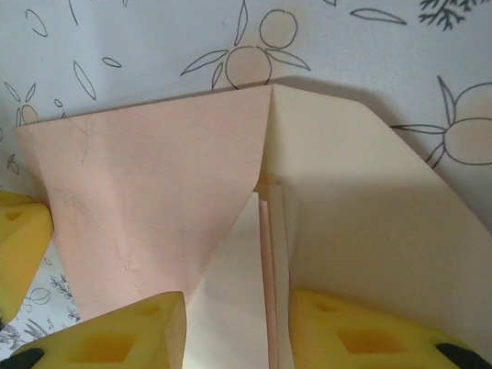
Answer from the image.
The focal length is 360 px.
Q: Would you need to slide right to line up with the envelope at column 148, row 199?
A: Nope
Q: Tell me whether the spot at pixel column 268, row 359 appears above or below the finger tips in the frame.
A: Below
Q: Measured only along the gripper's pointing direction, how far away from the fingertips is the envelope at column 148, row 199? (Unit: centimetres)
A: 2.5
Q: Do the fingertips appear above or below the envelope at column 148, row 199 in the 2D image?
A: Below
